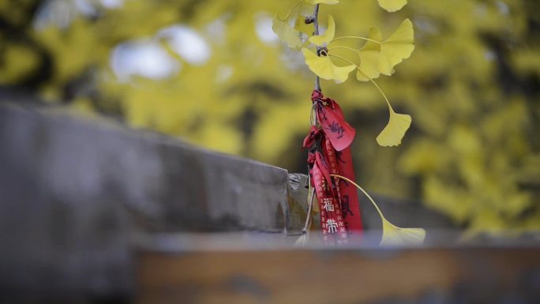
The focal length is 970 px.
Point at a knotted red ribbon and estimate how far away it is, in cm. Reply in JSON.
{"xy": [333, 163], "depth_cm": 97.3}
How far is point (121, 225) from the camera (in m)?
0.68
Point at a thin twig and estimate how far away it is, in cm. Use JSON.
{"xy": [317, 47], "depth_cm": 98.7}
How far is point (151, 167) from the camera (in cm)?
73.4
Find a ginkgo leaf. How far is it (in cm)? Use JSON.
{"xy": [391, 228], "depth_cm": 93.2}
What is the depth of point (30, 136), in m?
0.67
